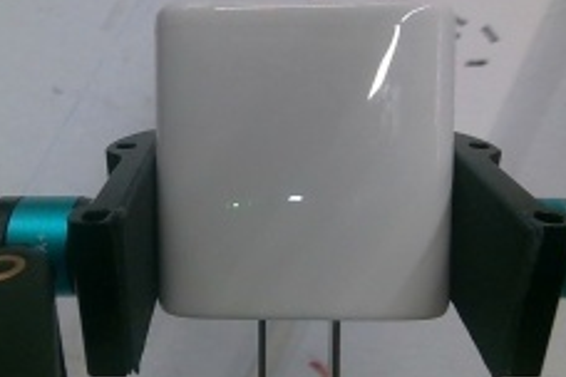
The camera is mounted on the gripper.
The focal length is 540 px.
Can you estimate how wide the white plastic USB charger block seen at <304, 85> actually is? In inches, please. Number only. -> 1.9
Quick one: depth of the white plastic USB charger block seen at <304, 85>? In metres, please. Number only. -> 0.088
